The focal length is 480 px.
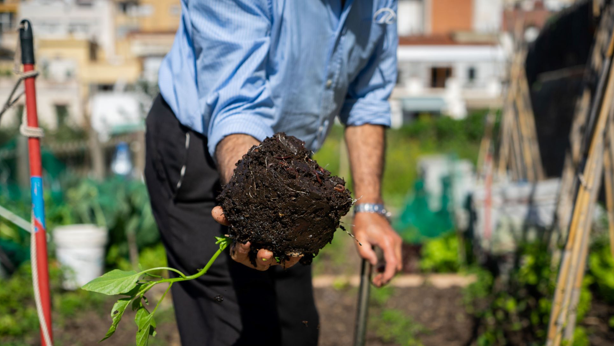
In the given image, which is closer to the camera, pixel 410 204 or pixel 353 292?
pixel 353 292

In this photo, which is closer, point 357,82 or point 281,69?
point 281,69

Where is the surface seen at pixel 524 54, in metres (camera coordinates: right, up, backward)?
(2.58, 1.40, -5.72)

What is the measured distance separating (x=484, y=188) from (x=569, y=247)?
2.59 m

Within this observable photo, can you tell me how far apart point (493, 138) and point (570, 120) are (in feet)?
9.50

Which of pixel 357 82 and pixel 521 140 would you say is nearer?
pixel 357 82

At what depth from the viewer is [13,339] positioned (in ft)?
10.9

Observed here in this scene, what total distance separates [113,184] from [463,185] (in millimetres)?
4383

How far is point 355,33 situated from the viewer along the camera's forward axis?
1.66m

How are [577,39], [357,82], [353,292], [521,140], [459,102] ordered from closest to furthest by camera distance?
1. [357,82]
2. [353,292]
3. [521,140]
4. [577,39]
5. [459,102]

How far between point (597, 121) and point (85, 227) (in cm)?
417

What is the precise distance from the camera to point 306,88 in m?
1.54

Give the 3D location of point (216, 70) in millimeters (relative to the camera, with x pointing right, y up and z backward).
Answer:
(-259, 292, -1376)

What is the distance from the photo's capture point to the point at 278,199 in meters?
1.06

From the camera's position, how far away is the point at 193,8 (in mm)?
1369

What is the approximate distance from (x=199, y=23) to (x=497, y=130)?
6.77m

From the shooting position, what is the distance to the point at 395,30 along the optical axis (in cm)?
188

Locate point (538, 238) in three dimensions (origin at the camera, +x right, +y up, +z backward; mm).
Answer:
(1871, -526, -3884)

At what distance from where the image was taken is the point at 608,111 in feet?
6.33

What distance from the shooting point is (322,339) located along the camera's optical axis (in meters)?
3.43

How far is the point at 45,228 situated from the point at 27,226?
3.27 meters

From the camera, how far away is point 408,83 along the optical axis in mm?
33775

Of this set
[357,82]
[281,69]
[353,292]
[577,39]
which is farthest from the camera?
[577,39]
